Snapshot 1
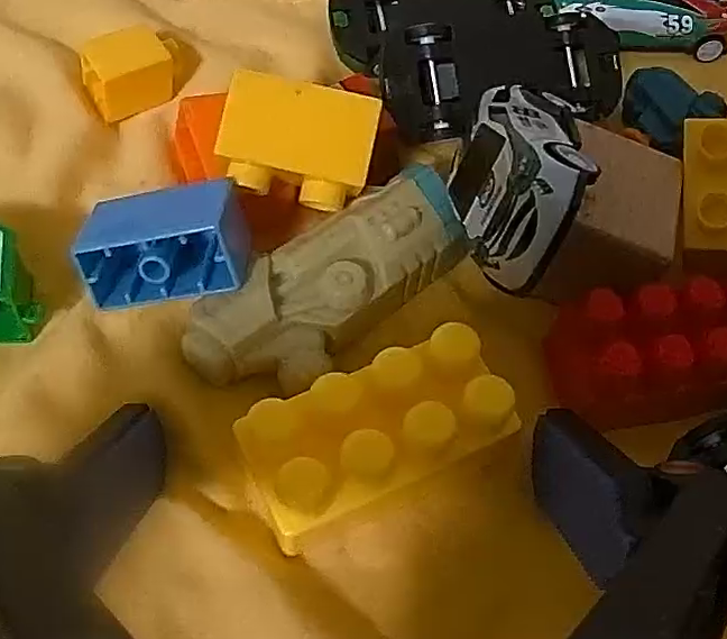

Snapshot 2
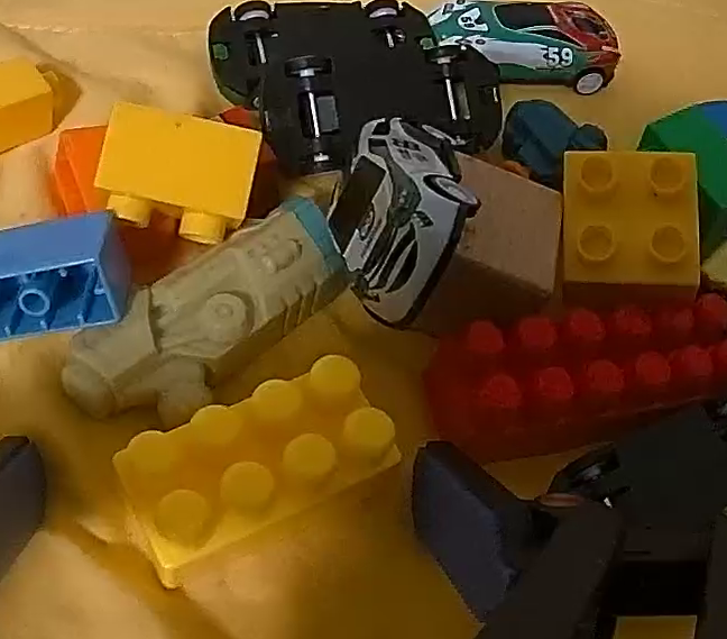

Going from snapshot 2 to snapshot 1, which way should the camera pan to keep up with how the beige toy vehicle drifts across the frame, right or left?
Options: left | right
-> right
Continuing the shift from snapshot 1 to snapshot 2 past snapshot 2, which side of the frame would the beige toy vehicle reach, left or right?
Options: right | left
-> left
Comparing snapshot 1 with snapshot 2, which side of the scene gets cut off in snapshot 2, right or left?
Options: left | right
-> left
